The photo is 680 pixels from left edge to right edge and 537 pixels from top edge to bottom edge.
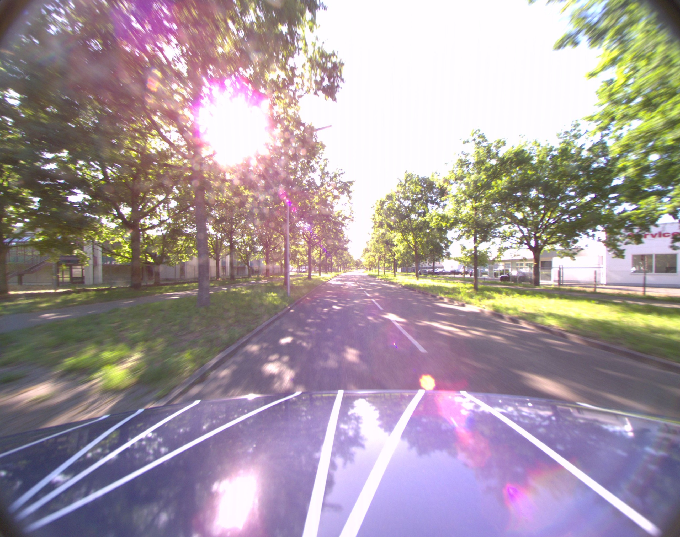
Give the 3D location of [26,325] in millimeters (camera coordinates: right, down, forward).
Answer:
(-8729, 1498, 6631)

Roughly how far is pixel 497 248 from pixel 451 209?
1557 cm

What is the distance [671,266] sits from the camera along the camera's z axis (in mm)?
26339

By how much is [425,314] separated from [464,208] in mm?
7700

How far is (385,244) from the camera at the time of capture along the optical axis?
3495 centimetres

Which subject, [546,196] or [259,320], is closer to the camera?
[259,320]

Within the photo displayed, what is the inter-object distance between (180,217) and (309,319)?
21.5 metres

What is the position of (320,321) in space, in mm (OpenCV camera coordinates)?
(-666, 1614, 7608)

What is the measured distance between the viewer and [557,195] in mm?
14506

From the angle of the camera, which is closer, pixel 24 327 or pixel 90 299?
pixel 24 327

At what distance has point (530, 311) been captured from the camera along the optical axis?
8.41m

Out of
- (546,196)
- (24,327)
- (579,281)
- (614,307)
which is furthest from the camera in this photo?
(579,281)

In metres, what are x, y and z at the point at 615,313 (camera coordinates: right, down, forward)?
(8.83, 1.35, 7.69)

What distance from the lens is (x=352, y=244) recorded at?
68.3 meters

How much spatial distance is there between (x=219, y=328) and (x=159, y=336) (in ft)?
4.04

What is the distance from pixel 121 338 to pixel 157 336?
82 cm

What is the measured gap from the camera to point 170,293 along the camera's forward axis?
14328 millimetres

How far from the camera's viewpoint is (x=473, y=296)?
489 inches

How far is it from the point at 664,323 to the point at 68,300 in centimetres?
2220

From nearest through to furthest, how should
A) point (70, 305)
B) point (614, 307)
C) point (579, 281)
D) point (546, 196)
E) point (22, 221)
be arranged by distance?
1. point (614, 307)
2. point (70, 305)
3. point (22, 221)
4. point (546, 196)
5. point (579, 281)

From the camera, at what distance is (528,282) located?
2649 centimetres

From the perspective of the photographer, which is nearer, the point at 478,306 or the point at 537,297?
the point at 478,306

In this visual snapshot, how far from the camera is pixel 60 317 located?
24.9 ft
